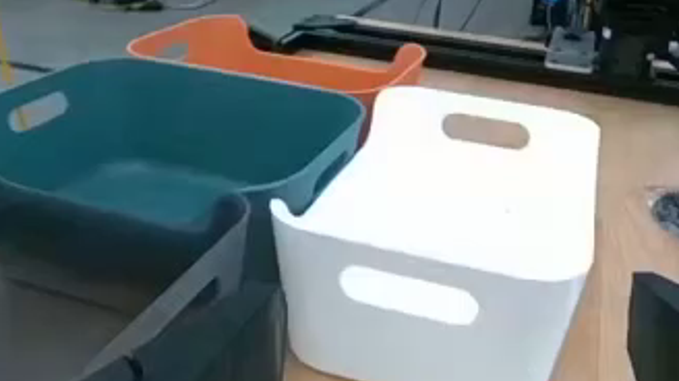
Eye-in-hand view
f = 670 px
the spot at <522, 179> z-depth: 43 centimeters.
depth of the spot at <450, 199>: 46 centimeters.
dist the spot at <243, 135> to the spot at <34, 40>: 378 centimeters.
the spot at <305, 375> distance from viewpoint: 32 centimeters.
farthest of the spot at <243, 135> and the spot at <34, 40>: The spot at <34, 40>.
more distant of the spot at <181, 34> / the spot at <247, 170>: The spot at <181, 34>.
